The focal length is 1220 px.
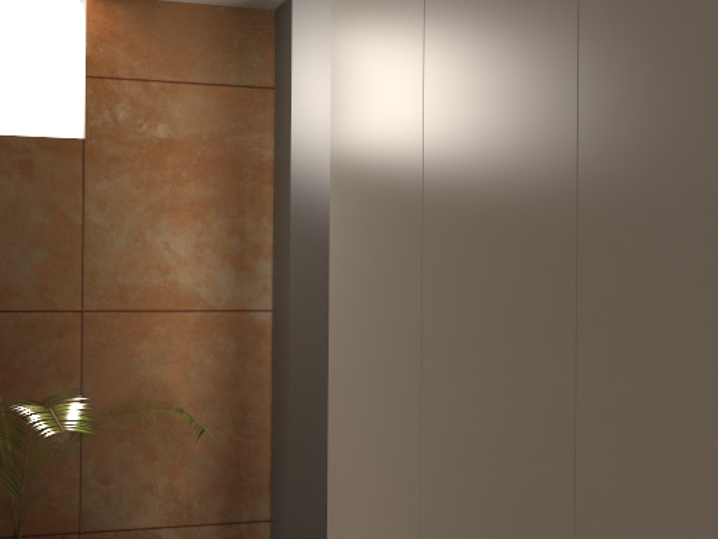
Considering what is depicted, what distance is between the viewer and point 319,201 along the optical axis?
14.2ft

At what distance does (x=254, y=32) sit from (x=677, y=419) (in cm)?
377

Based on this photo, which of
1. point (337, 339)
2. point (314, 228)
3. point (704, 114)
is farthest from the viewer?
point (314, 228)

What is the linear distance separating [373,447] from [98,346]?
2.11m

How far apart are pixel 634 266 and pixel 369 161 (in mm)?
1456

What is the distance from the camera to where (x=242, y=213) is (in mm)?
5330

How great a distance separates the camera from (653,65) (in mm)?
2012

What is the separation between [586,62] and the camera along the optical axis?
2.23m

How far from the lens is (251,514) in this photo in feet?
17.5

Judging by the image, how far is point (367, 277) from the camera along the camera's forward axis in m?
3.42

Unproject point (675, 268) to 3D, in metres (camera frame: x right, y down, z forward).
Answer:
(0.51, 0.00, 1.94)

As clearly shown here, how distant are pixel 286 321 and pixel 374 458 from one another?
1834mm

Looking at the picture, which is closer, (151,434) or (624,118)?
(624,118)

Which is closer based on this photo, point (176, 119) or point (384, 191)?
point (384, 191)

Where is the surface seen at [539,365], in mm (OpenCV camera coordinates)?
(356, 189, 2404)

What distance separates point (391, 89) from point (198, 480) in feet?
8.42

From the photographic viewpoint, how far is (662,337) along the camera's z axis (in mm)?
1979

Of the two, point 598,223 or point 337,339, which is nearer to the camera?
point 598,223

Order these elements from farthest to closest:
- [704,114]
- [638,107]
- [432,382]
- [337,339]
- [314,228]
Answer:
[314,228], [337,339], [432,382], [638,107], [704,114]

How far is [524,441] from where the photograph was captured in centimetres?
247

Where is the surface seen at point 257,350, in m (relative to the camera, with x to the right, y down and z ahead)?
(-0.44, 0.35, 5.35)

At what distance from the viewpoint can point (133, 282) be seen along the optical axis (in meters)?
5.19

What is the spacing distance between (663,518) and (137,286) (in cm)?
354
